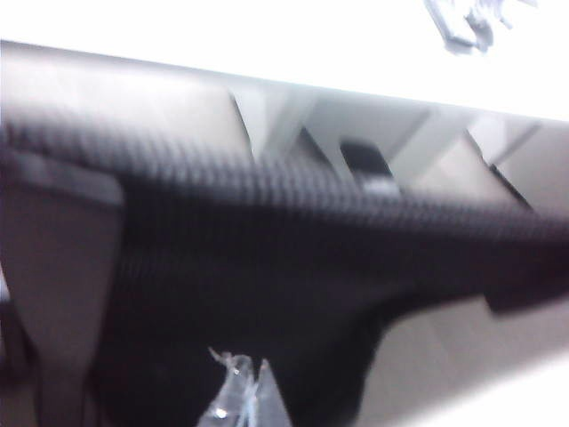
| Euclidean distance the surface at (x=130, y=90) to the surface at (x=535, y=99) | 51 inches |
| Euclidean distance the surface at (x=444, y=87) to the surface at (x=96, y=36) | 23 inches |
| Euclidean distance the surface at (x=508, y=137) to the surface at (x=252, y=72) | 83 inches |
